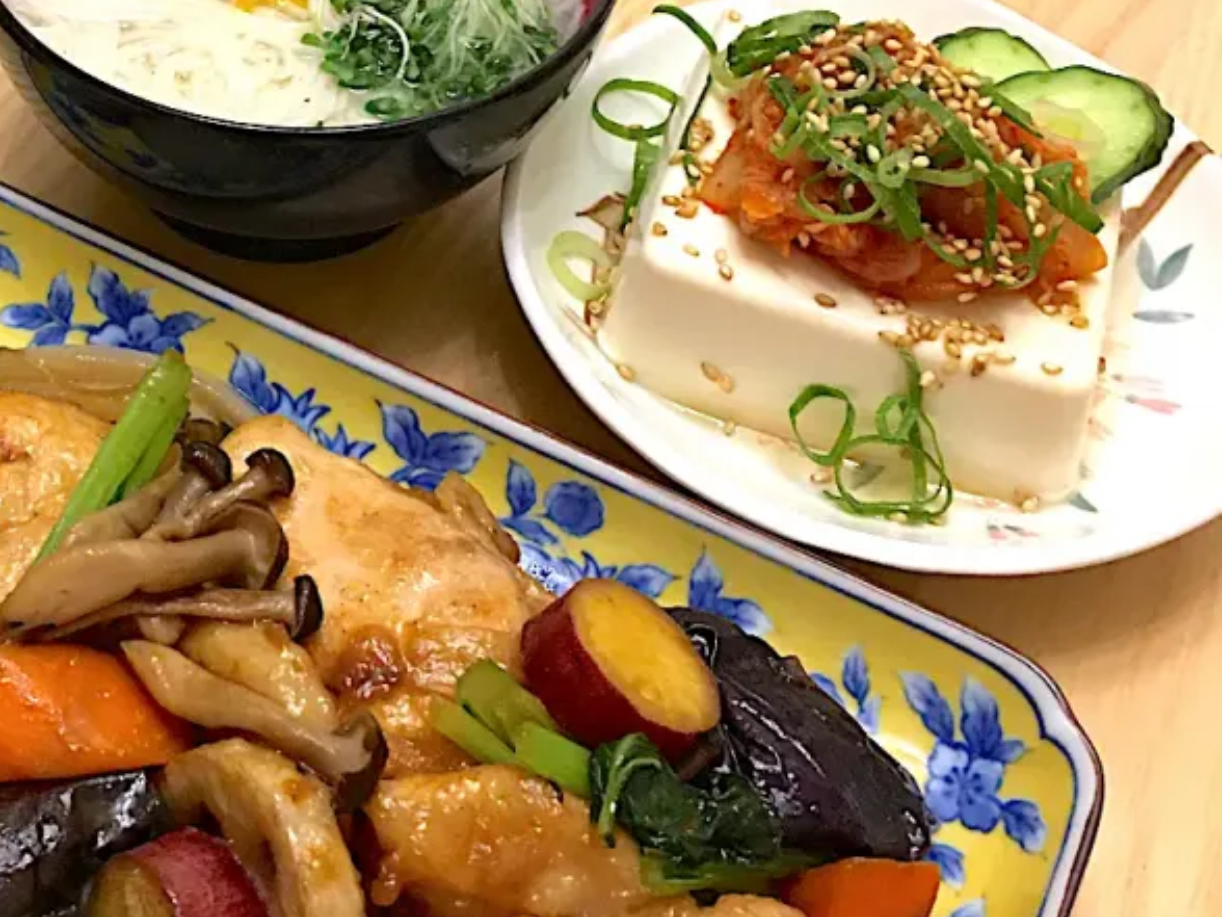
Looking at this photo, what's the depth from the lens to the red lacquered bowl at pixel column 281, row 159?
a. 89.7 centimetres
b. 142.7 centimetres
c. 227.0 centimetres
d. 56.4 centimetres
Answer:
d.
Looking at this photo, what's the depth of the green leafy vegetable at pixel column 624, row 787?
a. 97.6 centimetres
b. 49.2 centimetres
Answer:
b.
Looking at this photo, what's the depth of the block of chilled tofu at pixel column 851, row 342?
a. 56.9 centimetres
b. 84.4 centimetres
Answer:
a.
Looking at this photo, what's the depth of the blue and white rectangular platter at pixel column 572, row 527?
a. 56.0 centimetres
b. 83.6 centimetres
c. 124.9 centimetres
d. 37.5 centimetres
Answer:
a.
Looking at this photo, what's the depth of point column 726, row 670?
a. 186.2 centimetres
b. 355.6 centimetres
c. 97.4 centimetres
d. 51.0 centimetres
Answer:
d.
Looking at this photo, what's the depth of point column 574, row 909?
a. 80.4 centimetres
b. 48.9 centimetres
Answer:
b.
